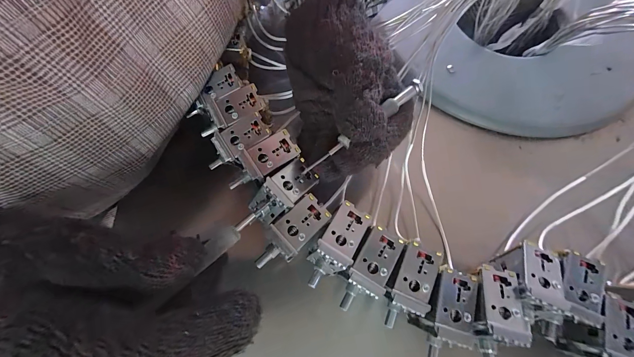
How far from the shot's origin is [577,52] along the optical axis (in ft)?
0.95

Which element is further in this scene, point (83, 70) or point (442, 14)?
point (442, 14)

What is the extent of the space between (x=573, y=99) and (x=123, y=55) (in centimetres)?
38.3

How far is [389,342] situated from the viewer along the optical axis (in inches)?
19.79

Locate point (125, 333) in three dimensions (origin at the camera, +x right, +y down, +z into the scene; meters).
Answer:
(-0.071, 0.058, 0.100)

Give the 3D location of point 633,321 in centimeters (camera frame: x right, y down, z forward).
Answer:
(17.8, 8.1, 15.2)

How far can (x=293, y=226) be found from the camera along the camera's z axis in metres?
0.17

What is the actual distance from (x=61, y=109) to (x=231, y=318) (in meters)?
0.14

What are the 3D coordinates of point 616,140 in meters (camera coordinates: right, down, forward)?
(0.293, -0.037, 0.265)

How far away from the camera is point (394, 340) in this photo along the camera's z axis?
0.50 meters

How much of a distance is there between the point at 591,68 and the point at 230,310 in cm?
40.7

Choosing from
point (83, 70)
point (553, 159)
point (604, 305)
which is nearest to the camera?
point (83, 70)

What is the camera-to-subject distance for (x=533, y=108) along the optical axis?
265 millimetres

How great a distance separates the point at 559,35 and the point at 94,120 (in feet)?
1.30

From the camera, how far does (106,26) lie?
0.14 metres

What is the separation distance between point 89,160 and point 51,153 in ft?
0.06

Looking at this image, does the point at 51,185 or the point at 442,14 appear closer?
the point at 51,185

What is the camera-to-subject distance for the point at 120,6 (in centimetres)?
14.5

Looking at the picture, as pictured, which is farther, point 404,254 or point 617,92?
point 617,92

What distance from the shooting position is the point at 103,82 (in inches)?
5.63

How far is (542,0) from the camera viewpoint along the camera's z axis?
32.2 centimetres

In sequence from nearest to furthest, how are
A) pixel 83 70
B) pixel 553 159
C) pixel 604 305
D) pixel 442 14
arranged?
pixel 83 70 → pixel 604 305 → pixel 442 14 → pixel 553 159

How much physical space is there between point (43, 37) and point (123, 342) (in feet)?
0.44
